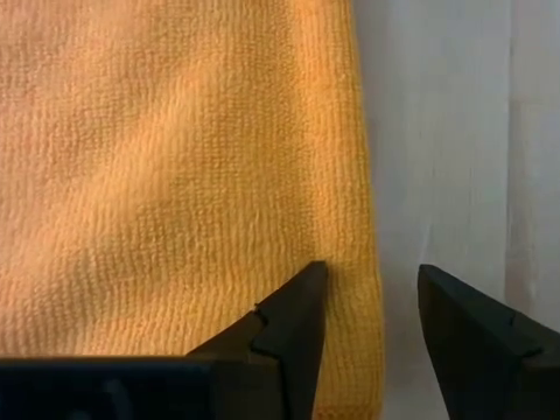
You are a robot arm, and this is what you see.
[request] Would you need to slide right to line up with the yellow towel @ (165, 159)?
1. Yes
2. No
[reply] 2
